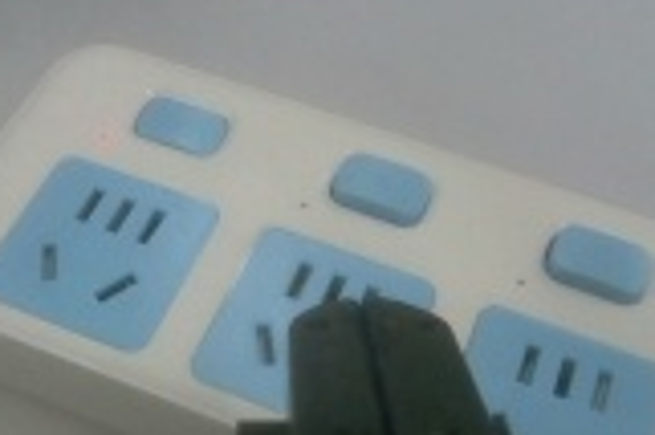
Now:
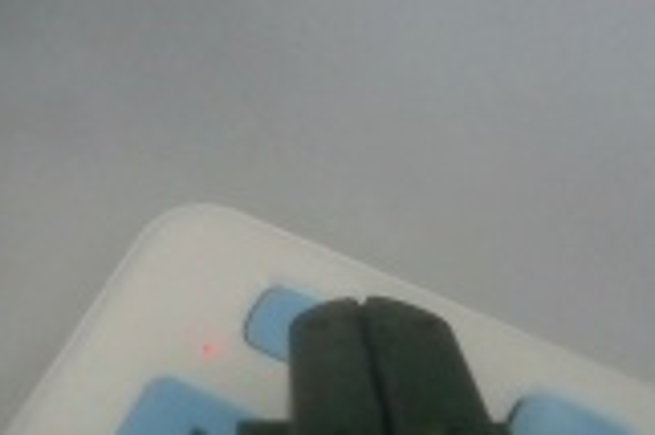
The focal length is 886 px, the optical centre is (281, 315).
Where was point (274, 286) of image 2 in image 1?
[159, 96]
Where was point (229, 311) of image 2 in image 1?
[123, 112]
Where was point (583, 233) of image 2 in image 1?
[418, 86]
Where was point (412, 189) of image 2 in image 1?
[280, 59]
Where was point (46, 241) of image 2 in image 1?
out of view
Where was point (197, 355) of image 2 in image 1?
[97, 142]
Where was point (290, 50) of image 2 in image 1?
out of view
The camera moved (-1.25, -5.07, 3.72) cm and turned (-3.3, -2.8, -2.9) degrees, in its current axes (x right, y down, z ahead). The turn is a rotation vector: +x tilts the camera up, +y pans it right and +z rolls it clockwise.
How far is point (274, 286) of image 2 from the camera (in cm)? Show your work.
In image 1: (159, 96)
Lens distortion: small
With the camera's turn undone = (159, 96) rotated by (3.3, 2.8, 2.9) degrees = (214, 37)
Disparity in y = 37 - 286 = -249 px
Pixels from centre = 37 - 315 = -278 px
Depth = (focal length * move down - pixels from centre * move ahead) / disparity = (886 * (-5.07) - (-278) * 3.72) / (-249) = (-4492.02 - (-1034.16)) / (-249) = -3457.86 / (-249) = 13.9 cm
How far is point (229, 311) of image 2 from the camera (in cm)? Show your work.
In image 1: (123, 112)
Lens distortion: small
With the camera's turn undone = (123, 112) rotated by (3.3, 2.8, 2.9) degrees = (177, 52)
Disparity in y = 52 - 311 = -259 px
Pixels from centre = 52 - 315 = -263 px
Depth = (focal length * move down - pixels from centre * move ahead) / disparity = (886 * (-5.07) - (-263) * 3.72) / (-259) = (-4492.02 - (-978.36)) / (-259) = -3513.66 / (-259) = 13.6 cm
